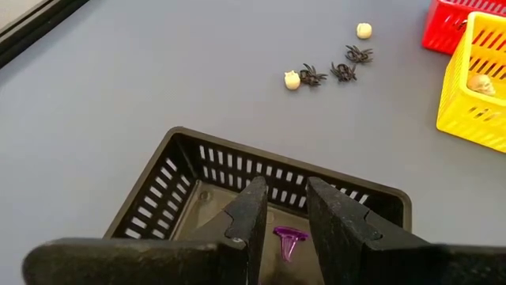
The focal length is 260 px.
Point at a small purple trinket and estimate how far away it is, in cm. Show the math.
Location: (290, 234)
Edge pixels: (273, 231), (294, 245)
Size in pixels = sqrt((294 - 273)^2 + (245 - 231)^2) = 25 px
Physical size ≈ 1.7 cm
Distance from the camera = focal length * physical size / size in pixels = 260 * 1.7 / 25 = 17.7 cm
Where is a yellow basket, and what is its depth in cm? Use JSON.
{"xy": [471, 114], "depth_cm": 20.1}
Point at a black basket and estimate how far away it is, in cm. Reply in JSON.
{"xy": [195, 157], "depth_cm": 18.1}
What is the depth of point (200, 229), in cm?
6.3
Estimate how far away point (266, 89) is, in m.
0.26
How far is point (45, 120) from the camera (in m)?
0.24
